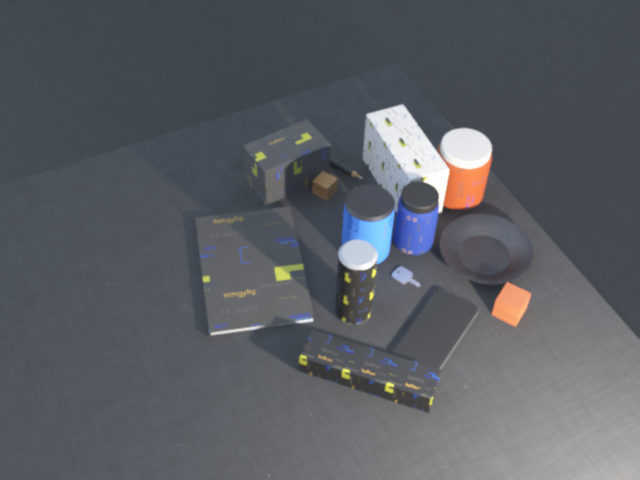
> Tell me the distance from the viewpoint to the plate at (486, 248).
~1.37 m
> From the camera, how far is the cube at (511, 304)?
~1.26 m
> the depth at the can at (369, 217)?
~1.26 m
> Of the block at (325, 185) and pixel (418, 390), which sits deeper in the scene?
The block at (325, 185)
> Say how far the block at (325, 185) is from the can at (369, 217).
~0.17 m
